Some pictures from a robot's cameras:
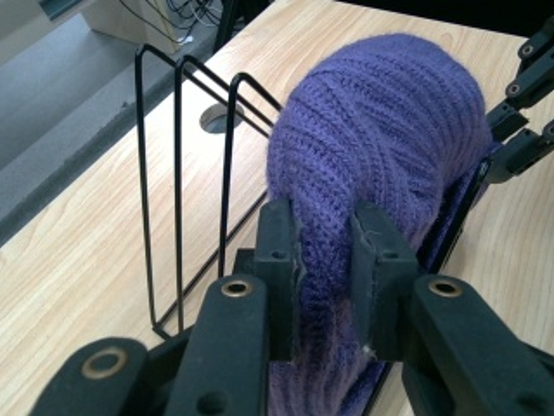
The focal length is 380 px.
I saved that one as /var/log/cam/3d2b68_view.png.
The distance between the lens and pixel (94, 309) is 30.1 centimeters.
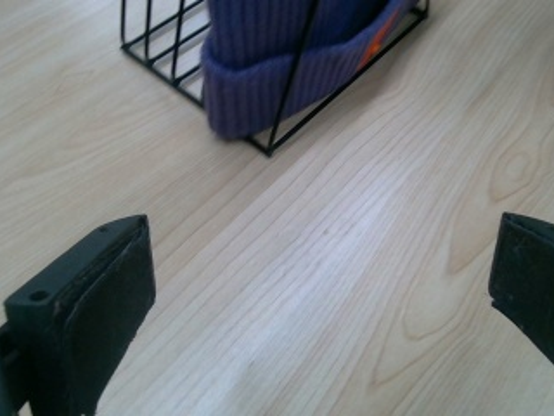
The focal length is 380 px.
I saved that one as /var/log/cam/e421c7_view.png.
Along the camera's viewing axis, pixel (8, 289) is 20.1 centimeters out.
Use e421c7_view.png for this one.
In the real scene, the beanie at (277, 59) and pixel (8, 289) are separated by 19.0 centimeters, point to point.
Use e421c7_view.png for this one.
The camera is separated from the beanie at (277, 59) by 20.0 centimeters.
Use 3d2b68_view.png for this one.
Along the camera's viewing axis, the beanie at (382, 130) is 10.9 centimeters out.
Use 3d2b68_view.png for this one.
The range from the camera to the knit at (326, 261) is 9.2 centimeters.
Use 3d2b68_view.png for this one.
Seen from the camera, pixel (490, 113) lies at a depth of 21.9 centimeters.
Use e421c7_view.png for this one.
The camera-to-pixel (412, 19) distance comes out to 30.2 centimeters.
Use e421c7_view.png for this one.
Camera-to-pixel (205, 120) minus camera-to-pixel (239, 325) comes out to 6.9 centimeters.
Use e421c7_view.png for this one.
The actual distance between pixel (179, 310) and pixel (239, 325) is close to 3.2 centimeters.
